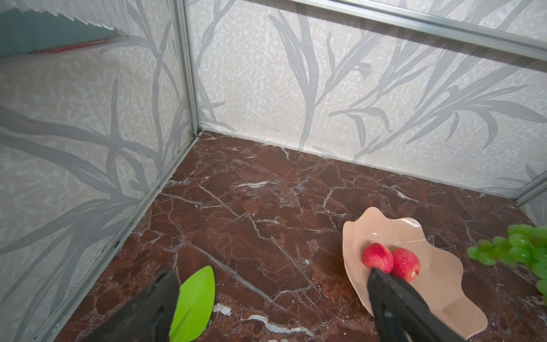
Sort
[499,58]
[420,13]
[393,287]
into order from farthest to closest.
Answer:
[499,58] > [420,13] > [393,287]

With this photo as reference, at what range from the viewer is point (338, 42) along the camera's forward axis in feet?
1.648

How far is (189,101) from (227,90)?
0.129 meters

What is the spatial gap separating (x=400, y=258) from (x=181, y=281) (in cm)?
42.7

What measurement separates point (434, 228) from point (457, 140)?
0.977ft

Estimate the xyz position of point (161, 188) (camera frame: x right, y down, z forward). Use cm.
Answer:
(-27.5, 4.3, 47.7)

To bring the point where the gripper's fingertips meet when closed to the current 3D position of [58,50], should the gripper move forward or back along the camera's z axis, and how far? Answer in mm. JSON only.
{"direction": "forward", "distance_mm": 78}

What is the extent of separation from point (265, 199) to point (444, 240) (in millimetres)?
484

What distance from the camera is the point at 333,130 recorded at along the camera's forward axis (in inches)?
25.70

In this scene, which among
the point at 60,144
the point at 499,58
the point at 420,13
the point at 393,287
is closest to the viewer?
the point at 393,287

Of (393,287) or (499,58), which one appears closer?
(393,287)

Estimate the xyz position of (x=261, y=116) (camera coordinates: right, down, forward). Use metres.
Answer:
(-0.037, -0.170, 0.657)

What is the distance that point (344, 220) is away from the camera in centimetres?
49.9

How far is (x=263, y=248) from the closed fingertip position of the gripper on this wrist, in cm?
33.8

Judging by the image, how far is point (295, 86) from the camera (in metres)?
0.582

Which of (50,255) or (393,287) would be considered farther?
(50,255)

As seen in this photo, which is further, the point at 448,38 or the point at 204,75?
the point at 204,75

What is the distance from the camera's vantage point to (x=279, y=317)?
335 mm

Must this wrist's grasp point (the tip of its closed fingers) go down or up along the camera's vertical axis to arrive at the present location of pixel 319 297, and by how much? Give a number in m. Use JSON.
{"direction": "down", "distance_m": 0.177}

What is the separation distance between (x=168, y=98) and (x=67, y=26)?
0.352m

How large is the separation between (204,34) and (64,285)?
0.601 m

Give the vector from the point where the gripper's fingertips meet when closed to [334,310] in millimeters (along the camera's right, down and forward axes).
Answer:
(116, 192, 261)

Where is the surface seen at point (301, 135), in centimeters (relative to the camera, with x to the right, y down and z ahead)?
(10.3, -11.5, 68.0)

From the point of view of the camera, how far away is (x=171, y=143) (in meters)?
0.595

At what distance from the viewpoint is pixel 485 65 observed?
1.609 feet

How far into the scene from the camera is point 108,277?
0.336 meters

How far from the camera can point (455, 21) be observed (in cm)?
42.8
